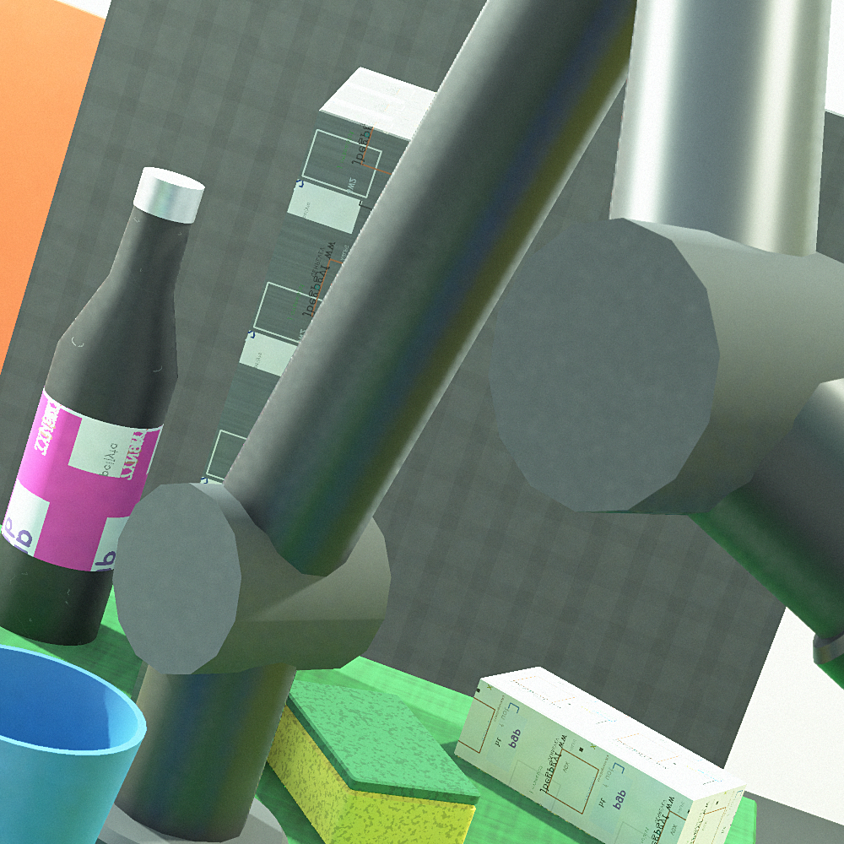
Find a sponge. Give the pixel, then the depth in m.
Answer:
(368, 769), 1.107 m

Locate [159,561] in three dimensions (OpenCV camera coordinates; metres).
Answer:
(-0.100, 0.053, 0.963)

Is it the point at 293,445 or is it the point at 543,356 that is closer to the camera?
the point at 543,356

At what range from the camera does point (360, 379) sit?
3.012 feet

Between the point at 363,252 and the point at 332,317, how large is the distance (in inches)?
1.06

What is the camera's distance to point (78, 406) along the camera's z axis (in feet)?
3.92

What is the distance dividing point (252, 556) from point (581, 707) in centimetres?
35.7

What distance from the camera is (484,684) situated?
1.25m

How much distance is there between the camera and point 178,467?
169.4 cm

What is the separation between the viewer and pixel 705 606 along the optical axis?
5.455 feet

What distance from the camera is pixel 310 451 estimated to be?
3.057ft

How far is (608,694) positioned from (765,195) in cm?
105.5

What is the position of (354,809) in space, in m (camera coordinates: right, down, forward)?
(-0.029, 0.168, 1.097)

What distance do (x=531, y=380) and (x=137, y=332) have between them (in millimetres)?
577

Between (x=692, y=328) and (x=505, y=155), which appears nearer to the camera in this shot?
(x=692, y=328)

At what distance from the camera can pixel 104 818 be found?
2.842ft

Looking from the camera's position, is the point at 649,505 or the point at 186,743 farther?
the point at 186,743

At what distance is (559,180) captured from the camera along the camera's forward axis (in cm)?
89.7
